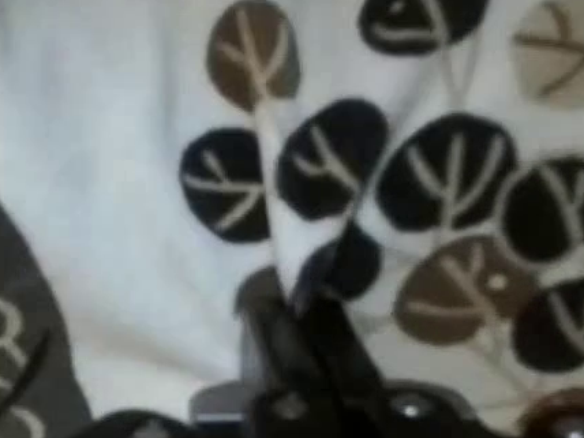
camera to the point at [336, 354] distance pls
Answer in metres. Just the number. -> 0.148
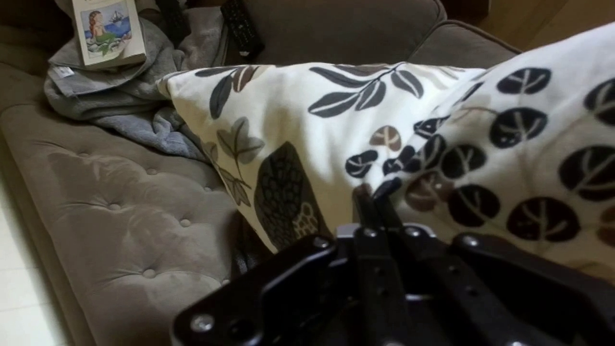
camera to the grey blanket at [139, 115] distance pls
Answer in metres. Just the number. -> 0.859
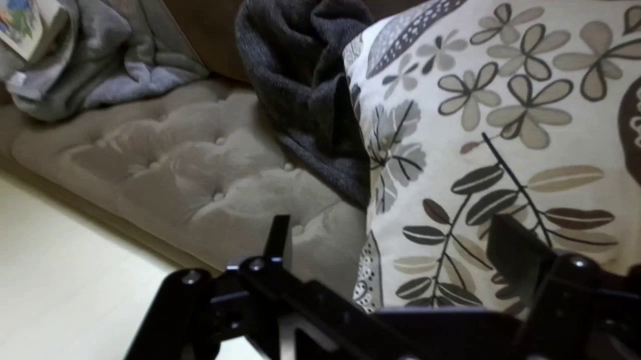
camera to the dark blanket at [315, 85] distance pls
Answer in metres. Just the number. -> 0.620
